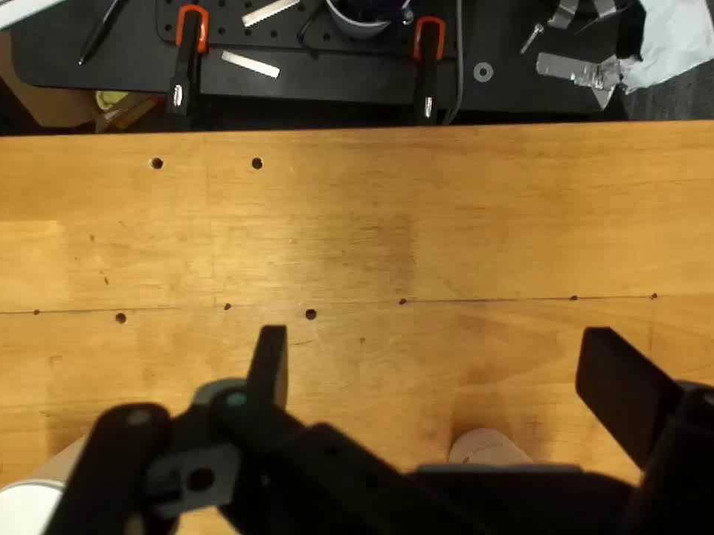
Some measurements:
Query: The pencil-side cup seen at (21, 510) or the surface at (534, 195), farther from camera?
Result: the surface at (534, 195)
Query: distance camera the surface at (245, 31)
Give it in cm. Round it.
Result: about 53 cm
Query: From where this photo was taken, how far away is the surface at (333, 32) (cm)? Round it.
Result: about 53 cm
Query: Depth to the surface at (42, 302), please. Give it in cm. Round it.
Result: about 44 cm
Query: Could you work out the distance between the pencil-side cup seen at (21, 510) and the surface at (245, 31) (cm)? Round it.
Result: about 44 cm
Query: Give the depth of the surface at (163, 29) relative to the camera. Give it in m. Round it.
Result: about 0.54 m
